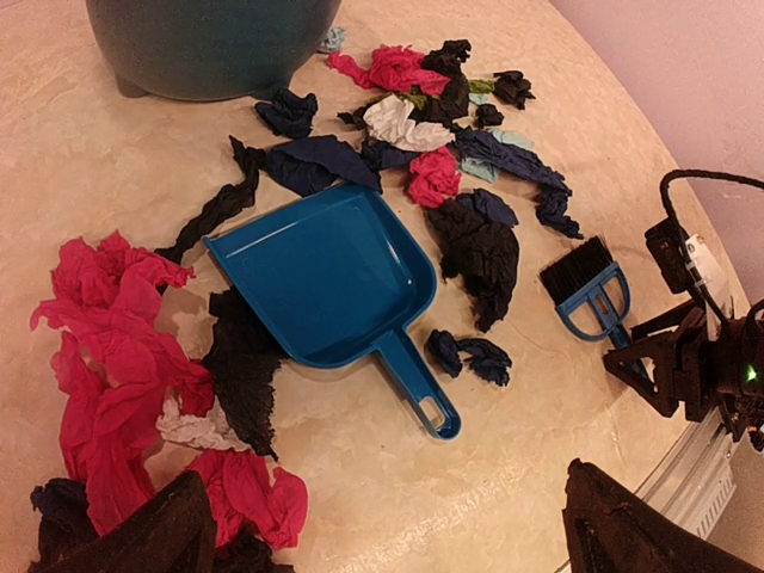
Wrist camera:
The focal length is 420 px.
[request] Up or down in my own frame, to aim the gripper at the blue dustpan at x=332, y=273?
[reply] Down.
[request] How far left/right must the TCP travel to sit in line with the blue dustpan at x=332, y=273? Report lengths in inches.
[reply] Left 1.3 in.
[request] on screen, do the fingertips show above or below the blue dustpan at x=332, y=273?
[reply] Below.
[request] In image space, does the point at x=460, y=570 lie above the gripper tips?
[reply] No.
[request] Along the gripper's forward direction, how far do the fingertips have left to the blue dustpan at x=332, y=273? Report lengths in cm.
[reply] 19.0 cm.
